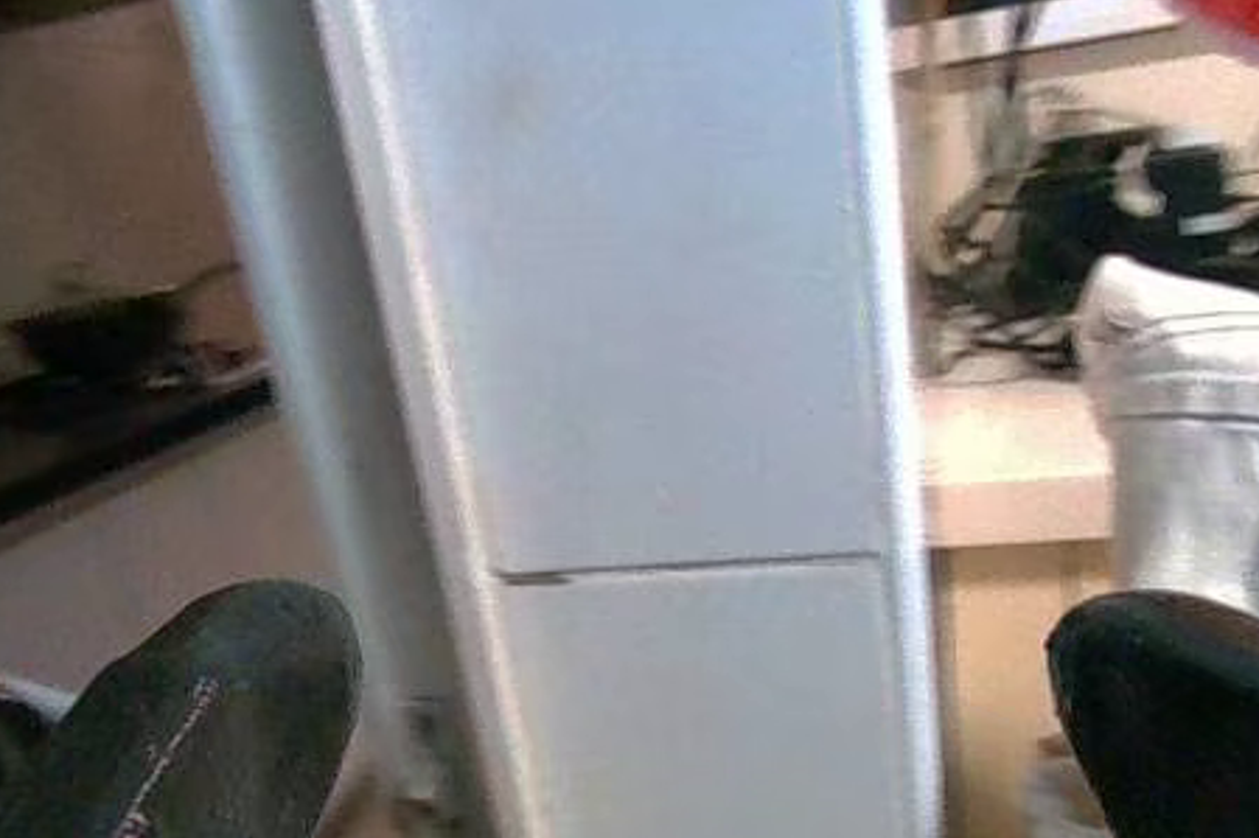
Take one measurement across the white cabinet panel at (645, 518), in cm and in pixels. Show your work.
Physical span ≈ 16.9 cm
Endpoints: (334, 542), (921, 497)
Span in pixels = √((921 − 334)² + (542 − 497)²) = 589 px
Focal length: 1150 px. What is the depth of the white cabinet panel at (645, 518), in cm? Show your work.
Distance = focal length × physical span / span in pixels = 1150 × 16.9 / 589 = 33.0 cm
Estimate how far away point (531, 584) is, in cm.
33.9
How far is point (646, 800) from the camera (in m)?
0.357
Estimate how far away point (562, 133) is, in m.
0.294
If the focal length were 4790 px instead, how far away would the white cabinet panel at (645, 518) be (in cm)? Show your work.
Distance = focal length × physical span / span in pixels = 4790 × 16.9 / 589 = 137.4 cm
